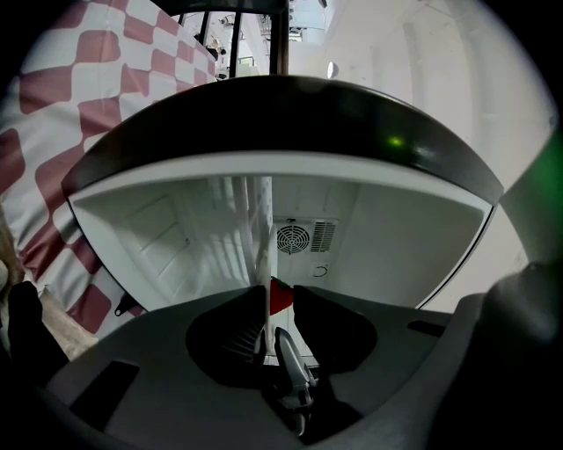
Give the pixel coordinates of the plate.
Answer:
(262, 231)

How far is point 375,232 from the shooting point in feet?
0.656

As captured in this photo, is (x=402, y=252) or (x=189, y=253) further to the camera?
(x=189, y=253)

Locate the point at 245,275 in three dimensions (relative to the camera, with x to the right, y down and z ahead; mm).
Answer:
(-107, 158, 379)

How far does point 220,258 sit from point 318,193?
0.999ft

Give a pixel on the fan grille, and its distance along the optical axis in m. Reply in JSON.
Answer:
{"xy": [295, 238], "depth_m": 0.292}

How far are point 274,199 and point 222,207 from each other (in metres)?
0.115

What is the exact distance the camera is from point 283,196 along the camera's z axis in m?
0.251

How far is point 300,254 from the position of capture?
32.7 centimetres

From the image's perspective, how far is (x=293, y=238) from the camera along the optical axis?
0.957 ft

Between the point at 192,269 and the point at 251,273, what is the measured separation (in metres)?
0.293

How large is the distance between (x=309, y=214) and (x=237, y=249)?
198mm

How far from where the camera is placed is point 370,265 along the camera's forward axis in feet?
0.676

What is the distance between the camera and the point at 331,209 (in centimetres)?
26.4

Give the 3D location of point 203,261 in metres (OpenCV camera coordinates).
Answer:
(-0.222, 0.110, 0.341)

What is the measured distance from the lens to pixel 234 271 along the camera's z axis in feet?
1.218

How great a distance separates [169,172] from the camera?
0.120 feet

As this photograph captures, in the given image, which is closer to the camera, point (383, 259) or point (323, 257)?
point (383, 259)
